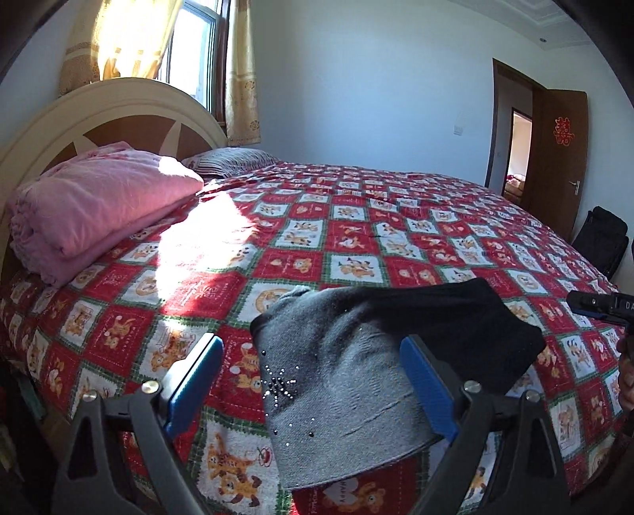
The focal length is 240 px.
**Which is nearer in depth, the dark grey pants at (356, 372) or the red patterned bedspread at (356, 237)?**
Pretty sure it's the dark grey pants.

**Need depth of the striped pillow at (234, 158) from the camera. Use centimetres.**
About 109.4 cm from the camera.

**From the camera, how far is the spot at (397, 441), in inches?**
That's 4.9 in.

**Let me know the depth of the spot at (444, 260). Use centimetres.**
Roughly 40.7 cm from the viewpoint.

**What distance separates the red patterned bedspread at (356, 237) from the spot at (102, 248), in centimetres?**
They're about 52.2 cm apart.

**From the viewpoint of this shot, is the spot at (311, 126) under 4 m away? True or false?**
True.

